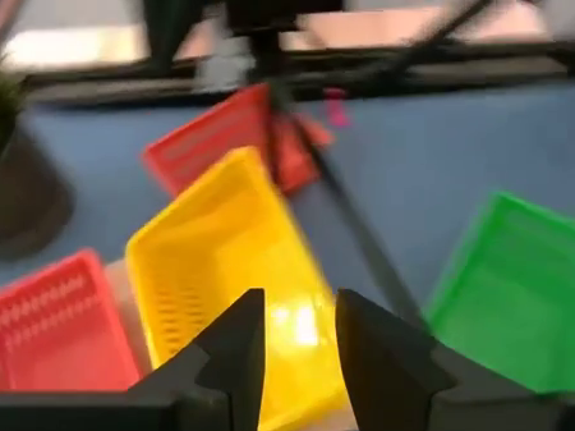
Prompt: After flipping this image so left swaps with right, is the red-orange basket located at x=35, y=339 on the right or left?
A) right
B) left
Response: A) right

Prompt: If the camera were level and pointing due north, would the red-orange basket located at x=35, y=339 be toward the west or east?
A) east
B) west
Response: B) west

Prompt: Which side of the photo is the green basket located at x=537, y=293 on, right or left?
A) left
B) right
Response: B) right

